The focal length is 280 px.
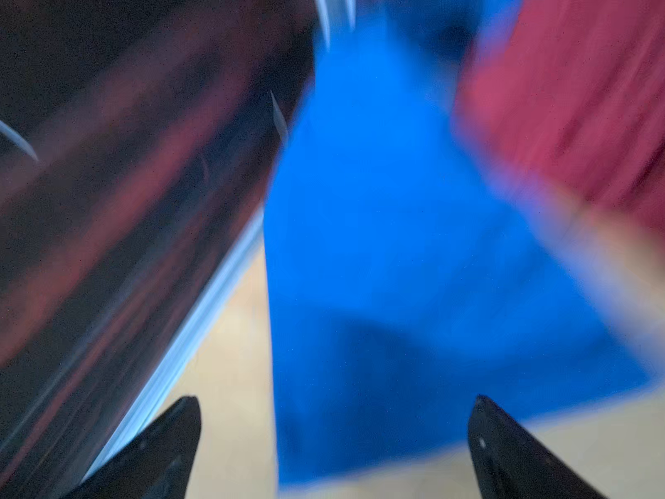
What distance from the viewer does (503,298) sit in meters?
0.184

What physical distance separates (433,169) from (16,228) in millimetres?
314

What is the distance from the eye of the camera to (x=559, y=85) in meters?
0.176

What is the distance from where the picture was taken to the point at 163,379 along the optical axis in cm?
25.3

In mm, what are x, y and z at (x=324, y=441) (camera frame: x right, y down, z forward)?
(-5, 110, 171)

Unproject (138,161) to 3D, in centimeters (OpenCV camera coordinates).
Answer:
(-17.7, -7.4, 24.7)

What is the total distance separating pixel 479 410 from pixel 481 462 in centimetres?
1.4

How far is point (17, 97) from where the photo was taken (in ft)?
0.589

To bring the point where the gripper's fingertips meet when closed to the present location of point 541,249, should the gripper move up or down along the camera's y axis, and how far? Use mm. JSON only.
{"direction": "up", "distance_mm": 51}

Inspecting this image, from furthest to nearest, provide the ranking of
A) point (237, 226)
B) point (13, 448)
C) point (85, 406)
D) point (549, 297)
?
point (237, 226) → point (85, 406) → point (13, 448) → point (549, 297)

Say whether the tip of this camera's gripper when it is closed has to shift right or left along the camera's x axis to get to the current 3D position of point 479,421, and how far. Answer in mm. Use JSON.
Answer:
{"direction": "right", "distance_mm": 50}

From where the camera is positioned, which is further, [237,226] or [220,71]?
[237,226]

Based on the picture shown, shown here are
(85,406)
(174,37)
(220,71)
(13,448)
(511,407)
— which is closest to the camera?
(511,407)

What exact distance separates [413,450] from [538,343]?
0.304 ft

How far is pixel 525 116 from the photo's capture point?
186 millimetres

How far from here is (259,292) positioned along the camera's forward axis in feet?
0.810

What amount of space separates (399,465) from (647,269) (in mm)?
181

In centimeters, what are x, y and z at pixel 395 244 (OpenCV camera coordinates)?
(4.9, -0.3, 22.0)

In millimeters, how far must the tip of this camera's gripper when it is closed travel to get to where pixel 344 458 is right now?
94

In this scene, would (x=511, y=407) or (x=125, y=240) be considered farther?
(x=125, y=240)

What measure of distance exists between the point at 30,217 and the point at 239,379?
186 mm

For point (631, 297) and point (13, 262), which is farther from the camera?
point (13, 262)

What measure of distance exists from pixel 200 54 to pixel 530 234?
13.07 inches

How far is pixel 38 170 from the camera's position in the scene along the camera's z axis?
0.632ft

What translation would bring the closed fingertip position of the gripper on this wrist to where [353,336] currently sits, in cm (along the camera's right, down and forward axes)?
(1.8, 0.7, 10.5)

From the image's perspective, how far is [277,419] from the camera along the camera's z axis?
7.29 inches

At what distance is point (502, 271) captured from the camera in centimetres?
19.3
